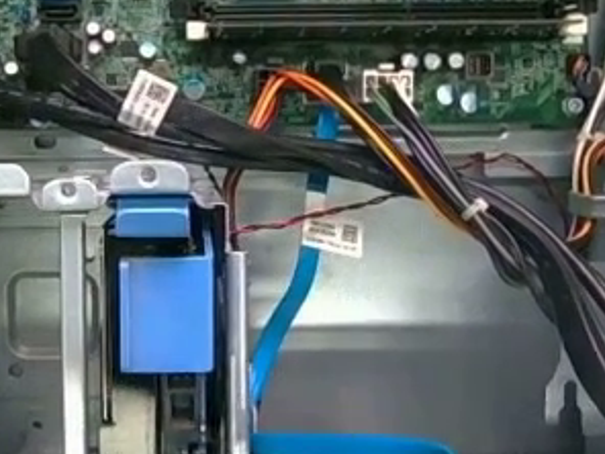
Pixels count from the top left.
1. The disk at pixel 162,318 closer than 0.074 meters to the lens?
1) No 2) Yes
1
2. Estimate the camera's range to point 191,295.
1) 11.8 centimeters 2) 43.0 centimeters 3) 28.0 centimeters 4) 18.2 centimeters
4
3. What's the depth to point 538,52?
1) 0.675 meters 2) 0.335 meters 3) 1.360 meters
2
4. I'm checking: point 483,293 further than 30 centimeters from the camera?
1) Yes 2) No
1
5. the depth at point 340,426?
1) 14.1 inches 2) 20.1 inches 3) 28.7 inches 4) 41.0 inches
1
